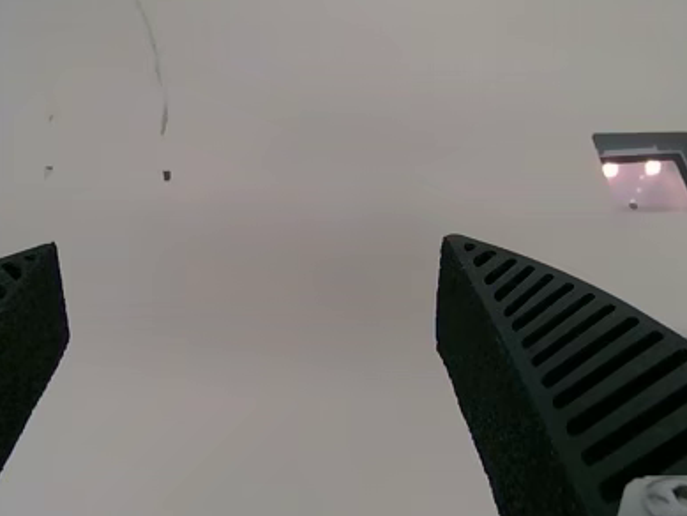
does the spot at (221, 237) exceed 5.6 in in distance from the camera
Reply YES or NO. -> YES.
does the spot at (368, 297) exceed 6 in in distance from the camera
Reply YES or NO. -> YES.
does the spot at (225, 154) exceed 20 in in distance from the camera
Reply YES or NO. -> NO.
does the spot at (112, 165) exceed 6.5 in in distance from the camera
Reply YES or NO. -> YES.
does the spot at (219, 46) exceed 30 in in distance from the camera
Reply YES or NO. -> NO.
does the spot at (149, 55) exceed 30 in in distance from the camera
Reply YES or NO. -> NO.
